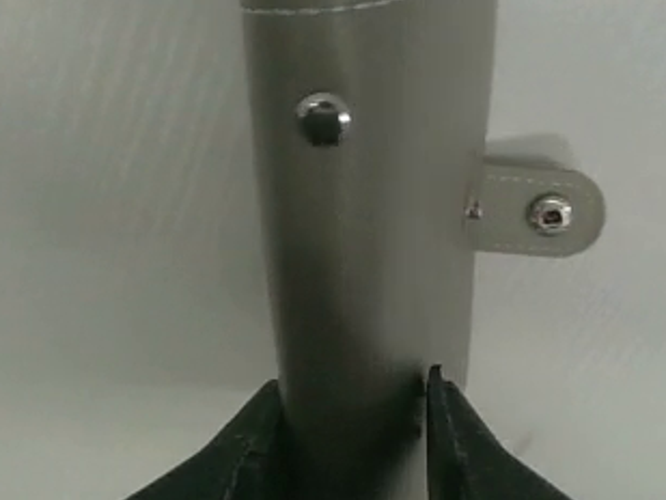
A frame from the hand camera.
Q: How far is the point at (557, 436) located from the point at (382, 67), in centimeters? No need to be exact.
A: About 16 centimeters
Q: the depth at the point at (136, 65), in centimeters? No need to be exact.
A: About 17 centimeters
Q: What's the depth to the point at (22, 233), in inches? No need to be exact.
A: About 7 inches
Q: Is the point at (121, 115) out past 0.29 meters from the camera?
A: Nope
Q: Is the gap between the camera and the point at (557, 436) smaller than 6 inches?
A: Nope
